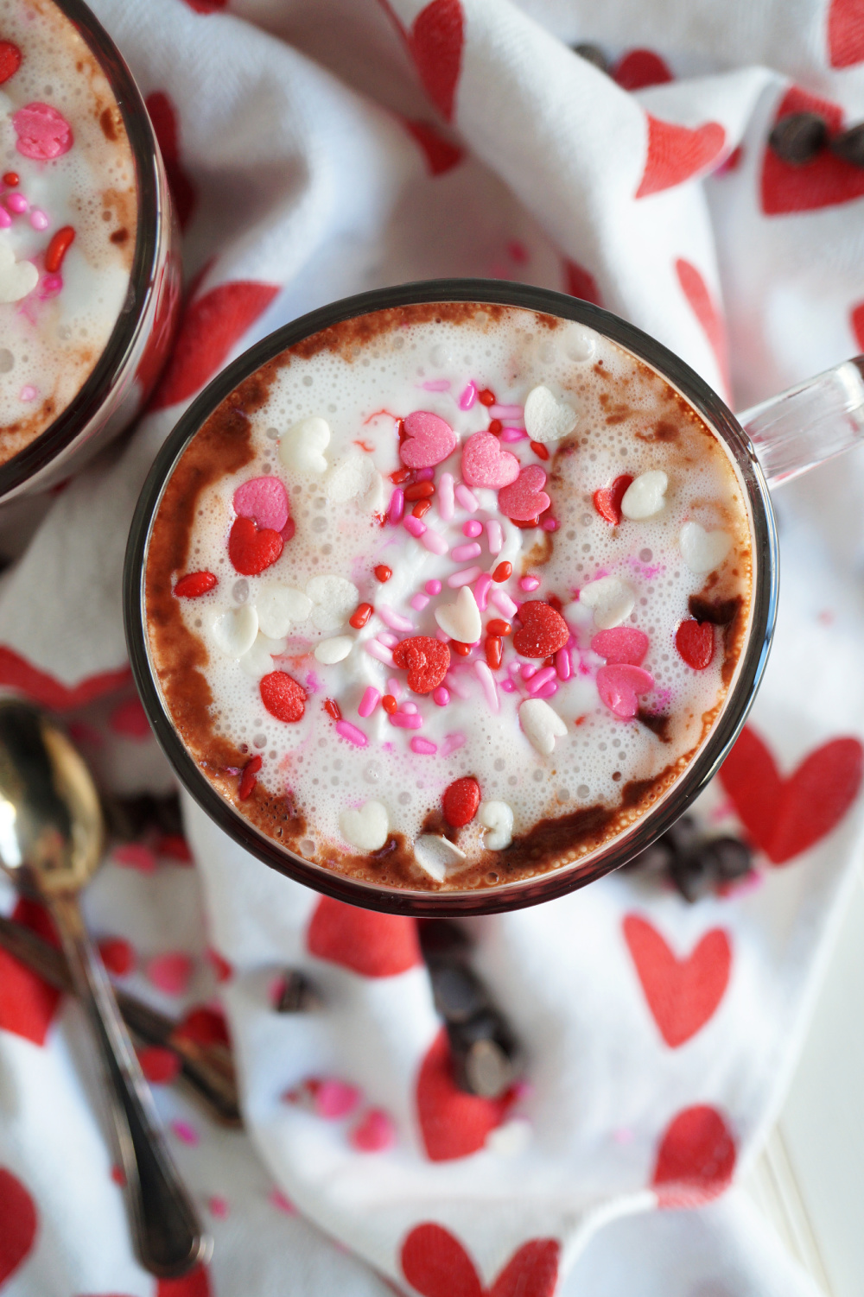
Which sits further from the lens, the milk foam at pixel x=410, y=563 or the spoon handle at pixel x=132, y=1116?

the spoon handle

How far apart, point to point, are the hot chocolate at pixel x=447, y=594 and the glass mug at pixel x=757, y=460?

4.6 cm

Camera-to-glass mug at pixel x=757, y=460 range?

18.0 cm

Give me the range from the camera to the hot chocolate at pixel x=447, y=594.

18.0 cm

I'd like the distance from the camera to the surface at x=274, y=484.

17.8 cm

How much farther from the camera is the surface at x=384, y=161 than the surface at x=170, y=513?

3.3 cm

